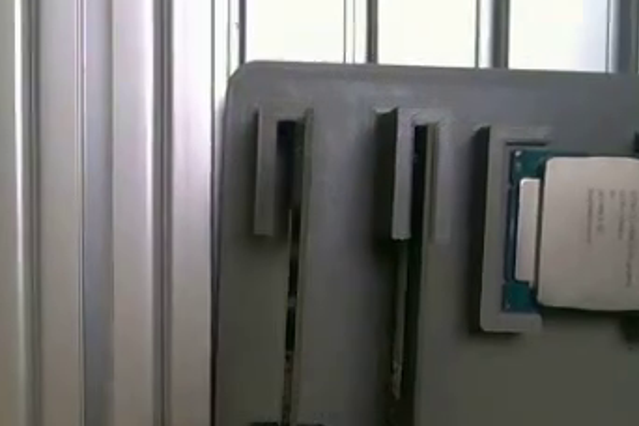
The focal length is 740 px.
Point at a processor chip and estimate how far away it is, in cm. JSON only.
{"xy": [608, 208], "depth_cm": 20.0}
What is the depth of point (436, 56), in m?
0.220
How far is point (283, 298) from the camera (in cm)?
21.7
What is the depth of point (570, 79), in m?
0.214
